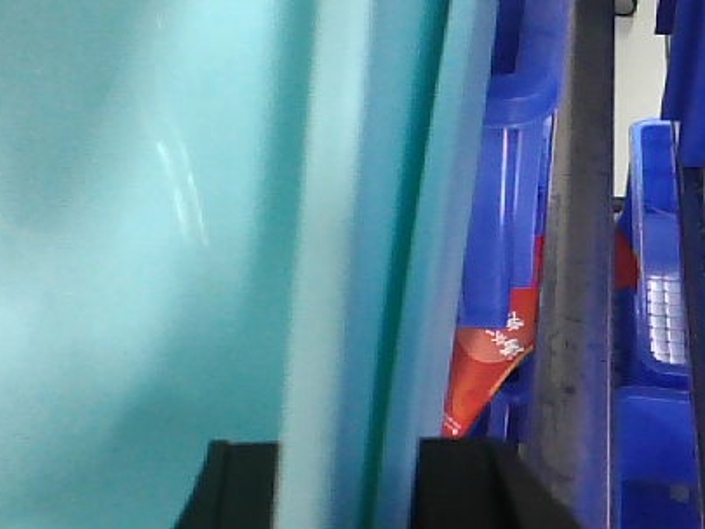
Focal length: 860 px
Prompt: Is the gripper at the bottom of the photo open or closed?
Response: The gripper appears to be open, with its two dark fingers apart.

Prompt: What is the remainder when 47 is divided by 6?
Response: The remainder is 5.

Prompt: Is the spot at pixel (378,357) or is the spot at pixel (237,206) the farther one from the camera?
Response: the spot at pixel (237,206)

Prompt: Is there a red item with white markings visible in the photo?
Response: Yes, there is.

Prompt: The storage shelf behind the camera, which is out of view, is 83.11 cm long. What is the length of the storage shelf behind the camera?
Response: 83.11 cm

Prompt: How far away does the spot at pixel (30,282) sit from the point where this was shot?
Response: 21.4 centimetres

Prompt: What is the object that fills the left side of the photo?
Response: A pale turquoise plastic container

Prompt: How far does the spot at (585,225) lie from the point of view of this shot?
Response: 44.7 centimetres

